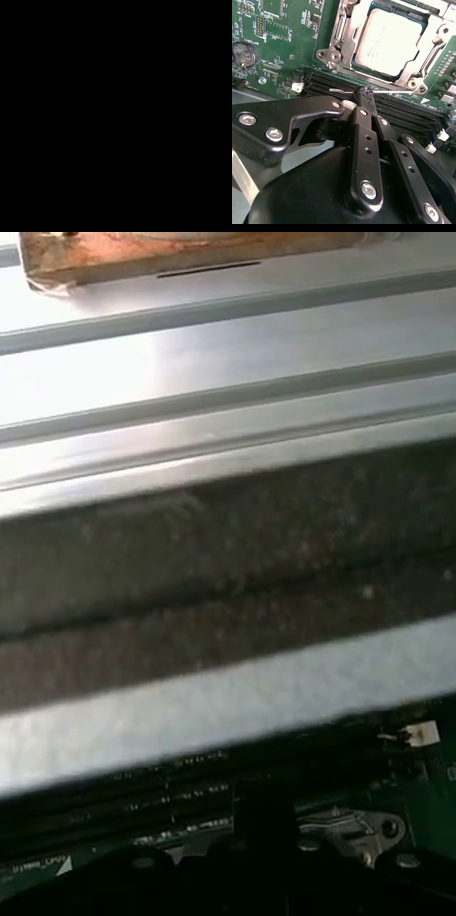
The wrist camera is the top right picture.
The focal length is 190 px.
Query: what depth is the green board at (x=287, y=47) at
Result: About 16.0 cm.
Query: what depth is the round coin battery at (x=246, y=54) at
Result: About 16.4 cm.
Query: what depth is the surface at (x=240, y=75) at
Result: About 18.6 cm.
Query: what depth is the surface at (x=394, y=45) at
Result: About 13.7 cm.
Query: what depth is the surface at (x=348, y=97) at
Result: About 17.7 cm.
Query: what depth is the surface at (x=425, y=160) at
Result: About 10.4 cm.
